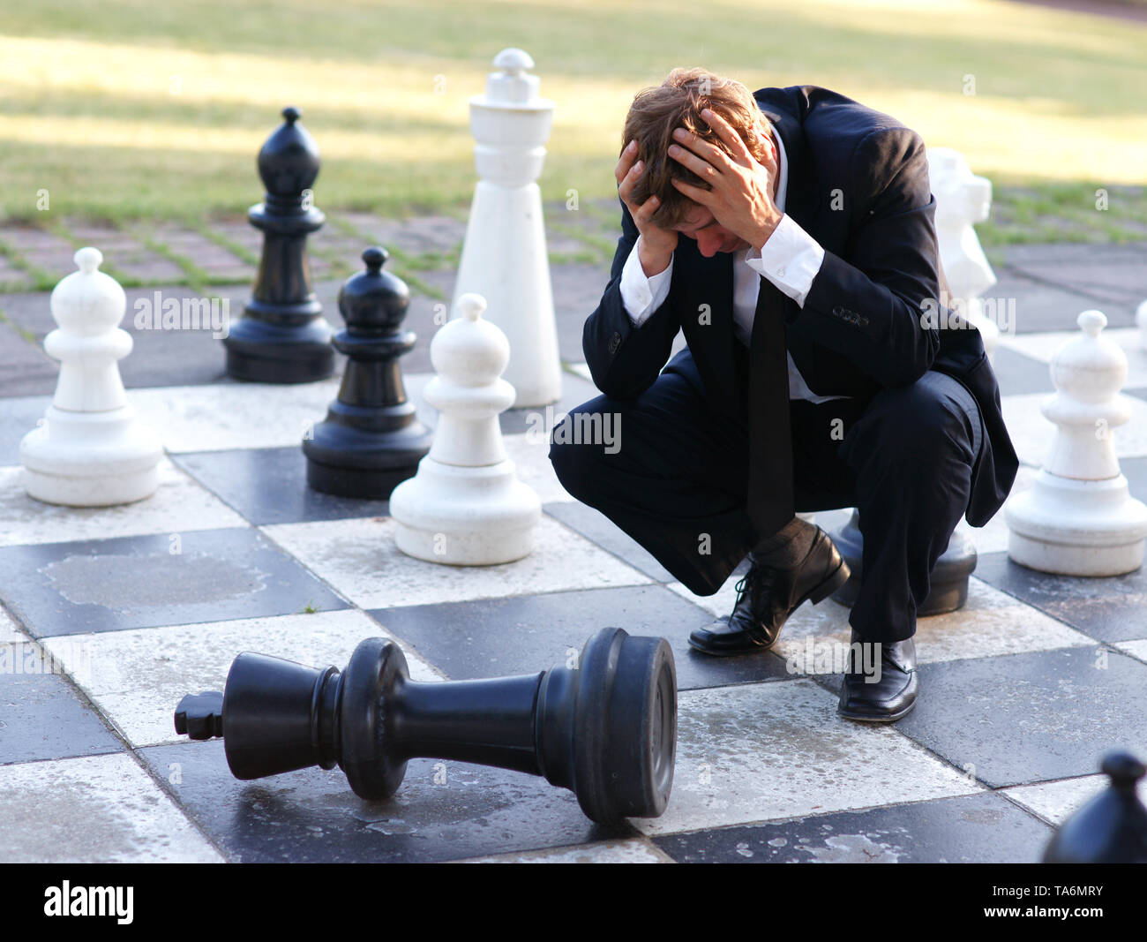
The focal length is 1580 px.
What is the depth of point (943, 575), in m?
3.336
